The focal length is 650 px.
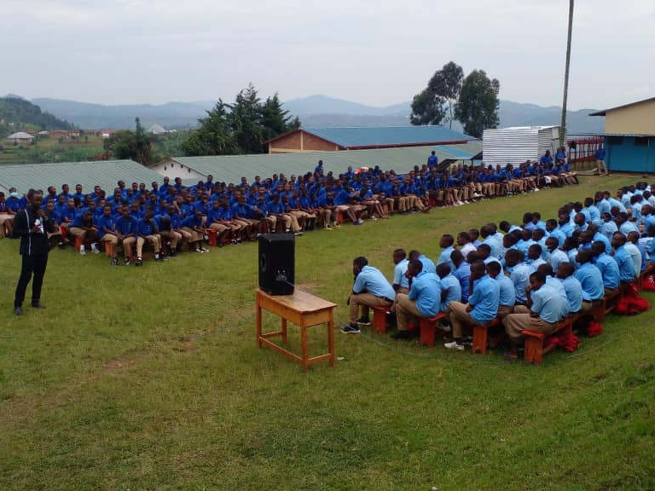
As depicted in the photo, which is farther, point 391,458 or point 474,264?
point 474,264

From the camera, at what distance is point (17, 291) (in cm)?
1029

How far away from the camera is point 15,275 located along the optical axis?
12.4 metres

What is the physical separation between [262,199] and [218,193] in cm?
117

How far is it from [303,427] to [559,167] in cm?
2489

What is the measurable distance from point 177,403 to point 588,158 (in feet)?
115

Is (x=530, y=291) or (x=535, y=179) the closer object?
(x=530, y=291)

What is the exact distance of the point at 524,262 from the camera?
10.2 metres

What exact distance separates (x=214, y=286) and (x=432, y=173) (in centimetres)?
1258

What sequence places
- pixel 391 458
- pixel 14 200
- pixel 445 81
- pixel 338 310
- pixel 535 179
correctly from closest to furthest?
pixel 391 458 → pixel 338 310 → pixel 14 200 → pixel 535 179 → pixel 445 81

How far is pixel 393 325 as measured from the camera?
989cm

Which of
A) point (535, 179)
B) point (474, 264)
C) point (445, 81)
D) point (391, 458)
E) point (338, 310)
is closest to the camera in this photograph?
point (391, 458)

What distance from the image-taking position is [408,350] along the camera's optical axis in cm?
895

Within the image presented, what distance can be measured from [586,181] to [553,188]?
3.19m

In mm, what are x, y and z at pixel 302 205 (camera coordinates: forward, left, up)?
(18242, 708, 1143)

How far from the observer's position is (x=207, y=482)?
5756mm

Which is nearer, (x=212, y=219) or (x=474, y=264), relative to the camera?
(x=474, y=264)

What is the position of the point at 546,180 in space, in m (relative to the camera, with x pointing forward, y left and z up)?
(27.69, -9.40, 2.80)

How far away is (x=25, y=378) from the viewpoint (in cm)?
794

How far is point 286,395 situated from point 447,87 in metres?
66.8

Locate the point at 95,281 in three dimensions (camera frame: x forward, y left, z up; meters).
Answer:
(12.24, 4.38, -0.68)

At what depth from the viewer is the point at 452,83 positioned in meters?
70.2

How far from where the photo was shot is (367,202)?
19896 millimetres
